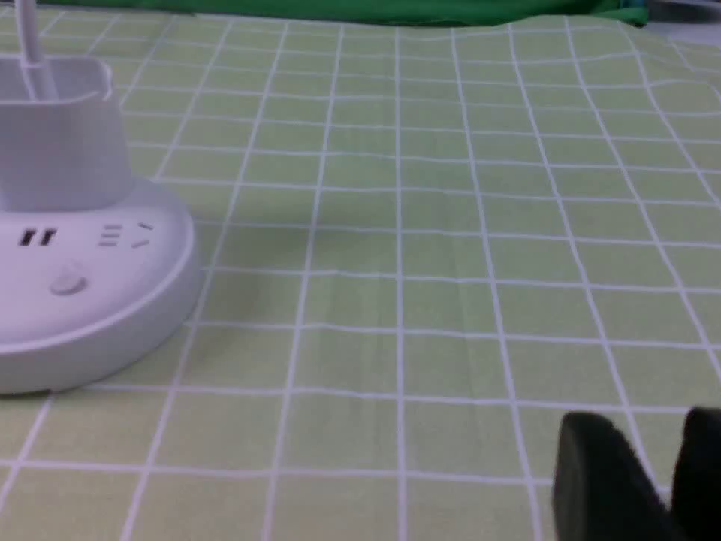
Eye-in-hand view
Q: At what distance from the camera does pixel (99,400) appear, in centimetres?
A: Approximately 28.8 cm.
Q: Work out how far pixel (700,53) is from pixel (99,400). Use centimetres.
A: Approximately 57.9 cm.
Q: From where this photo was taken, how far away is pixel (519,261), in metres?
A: Depth: 0.366 m.
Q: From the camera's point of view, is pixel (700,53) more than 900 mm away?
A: no
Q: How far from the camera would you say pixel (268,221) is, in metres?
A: 0.388 m from the camera.
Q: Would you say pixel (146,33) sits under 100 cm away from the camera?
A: yes
